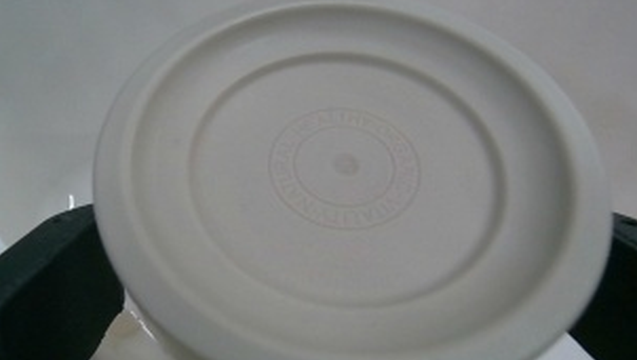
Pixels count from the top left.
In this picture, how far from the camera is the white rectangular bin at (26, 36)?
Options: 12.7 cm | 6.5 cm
12.7 cm
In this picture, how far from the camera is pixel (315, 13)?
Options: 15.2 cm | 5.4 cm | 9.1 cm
9.1 cm
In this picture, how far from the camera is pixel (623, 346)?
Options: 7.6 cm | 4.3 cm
7.6 cm
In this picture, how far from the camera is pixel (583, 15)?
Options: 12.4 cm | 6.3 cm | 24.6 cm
12.4 cm
